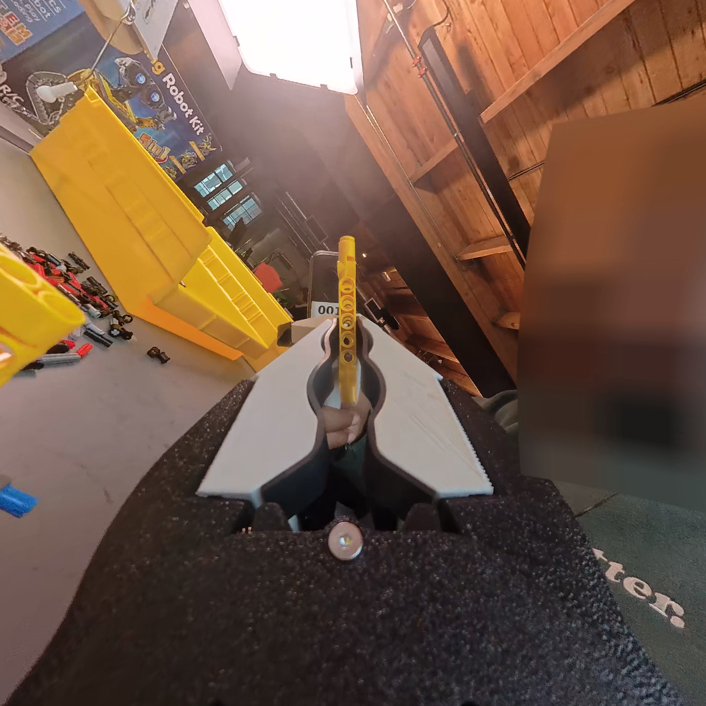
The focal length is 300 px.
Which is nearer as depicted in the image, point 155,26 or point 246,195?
point 155,26

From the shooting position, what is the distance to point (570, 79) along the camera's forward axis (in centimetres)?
215.3

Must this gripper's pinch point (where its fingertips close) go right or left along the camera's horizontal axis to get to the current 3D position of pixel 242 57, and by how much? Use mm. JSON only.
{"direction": "left", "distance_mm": 225}

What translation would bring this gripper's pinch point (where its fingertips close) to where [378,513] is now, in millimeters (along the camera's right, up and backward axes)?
(29, -203, -194)

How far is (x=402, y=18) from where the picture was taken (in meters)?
2.779

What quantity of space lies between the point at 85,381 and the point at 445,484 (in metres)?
0.197

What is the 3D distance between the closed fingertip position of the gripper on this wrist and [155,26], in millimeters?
359

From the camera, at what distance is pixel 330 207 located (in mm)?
4940

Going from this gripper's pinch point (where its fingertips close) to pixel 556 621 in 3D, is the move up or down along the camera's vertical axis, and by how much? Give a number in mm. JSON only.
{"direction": "down", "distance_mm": 54}

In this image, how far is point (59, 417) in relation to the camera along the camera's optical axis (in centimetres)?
13.7

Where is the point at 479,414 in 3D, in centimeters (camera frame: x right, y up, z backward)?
(3.6, -1.7, -8.4)

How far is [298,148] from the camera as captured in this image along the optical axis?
4.293m

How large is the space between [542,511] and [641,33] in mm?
3045

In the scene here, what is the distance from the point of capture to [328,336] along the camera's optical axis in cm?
11.9

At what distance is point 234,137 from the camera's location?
3632 mm

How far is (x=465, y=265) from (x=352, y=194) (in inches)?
76.77

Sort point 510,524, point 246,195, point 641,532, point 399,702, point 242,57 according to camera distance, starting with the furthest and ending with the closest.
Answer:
point 246,195, point 242,57, point 641,532, point 510,524, point 399,702

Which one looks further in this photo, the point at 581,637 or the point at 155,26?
the point at 155,26

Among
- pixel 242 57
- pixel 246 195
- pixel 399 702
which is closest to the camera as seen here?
pixel 399 702

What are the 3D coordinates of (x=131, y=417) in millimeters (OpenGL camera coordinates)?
(-131, -39, -176)

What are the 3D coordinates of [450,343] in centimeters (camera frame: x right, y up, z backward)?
(153.6, 15.3, -465.9)

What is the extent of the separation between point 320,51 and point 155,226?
496 millimetres

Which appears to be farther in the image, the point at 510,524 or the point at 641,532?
the point at 641,532

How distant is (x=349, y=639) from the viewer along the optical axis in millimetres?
41

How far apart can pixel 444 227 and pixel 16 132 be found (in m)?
4.474

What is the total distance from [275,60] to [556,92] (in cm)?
280.2

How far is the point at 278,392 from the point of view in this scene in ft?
0.297
